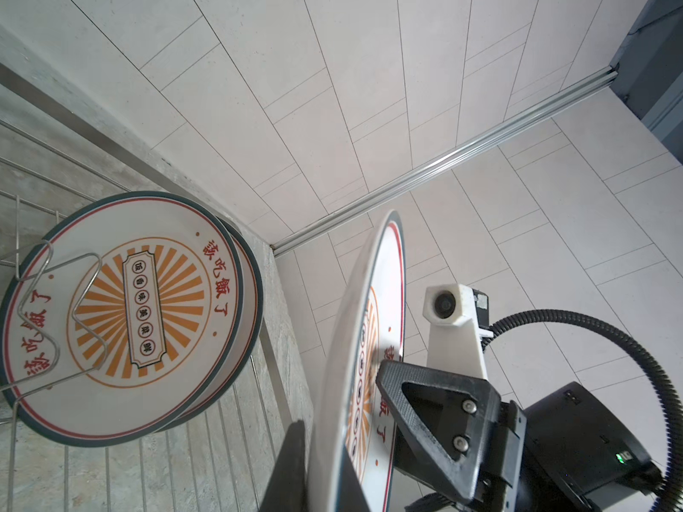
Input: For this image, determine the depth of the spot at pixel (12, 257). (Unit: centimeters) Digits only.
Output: 20.4
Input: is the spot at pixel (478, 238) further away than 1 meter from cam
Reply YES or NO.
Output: NO
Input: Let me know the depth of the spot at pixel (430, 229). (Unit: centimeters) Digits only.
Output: 81.2
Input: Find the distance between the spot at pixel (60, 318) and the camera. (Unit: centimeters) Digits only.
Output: 18.6
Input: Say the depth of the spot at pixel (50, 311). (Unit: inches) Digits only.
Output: 7.3
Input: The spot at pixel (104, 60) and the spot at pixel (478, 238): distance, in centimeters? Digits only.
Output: 81.4
